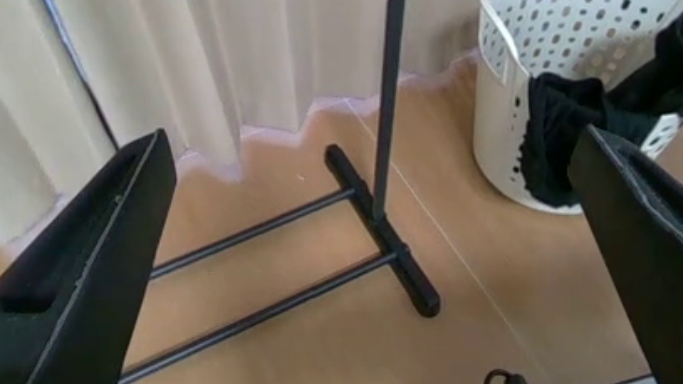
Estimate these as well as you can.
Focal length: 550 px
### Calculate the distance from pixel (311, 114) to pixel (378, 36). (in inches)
approx 9.9in

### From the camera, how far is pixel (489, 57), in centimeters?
90.2cm, roughly.

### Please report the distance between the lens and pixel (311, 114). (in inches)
Approximately 49.0in.

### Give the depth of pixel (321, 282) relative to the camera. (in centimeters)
It's 98.5cm away.

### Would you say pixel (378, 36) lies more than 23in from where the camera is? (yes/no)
Yes.

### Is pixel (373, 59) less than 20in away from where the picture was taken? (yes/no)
No.

